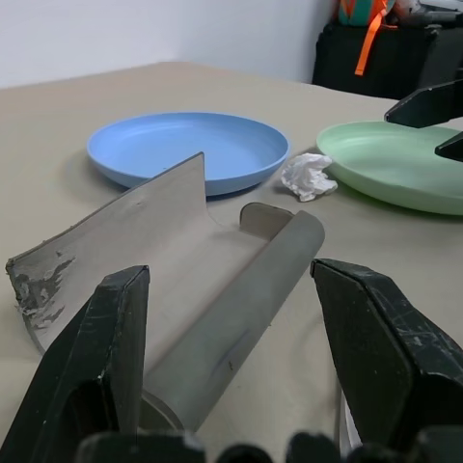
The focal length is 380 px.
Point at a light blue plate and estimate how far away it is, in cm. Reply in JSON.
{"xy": [131, 149], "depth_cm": 37.3}
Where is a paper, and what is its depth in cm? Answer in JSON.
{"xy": [303, 176], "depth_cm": 31.6}
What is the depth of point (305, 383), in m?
0.165
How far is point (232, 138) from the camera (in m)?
0.408
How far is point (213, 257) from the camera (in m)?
0.236
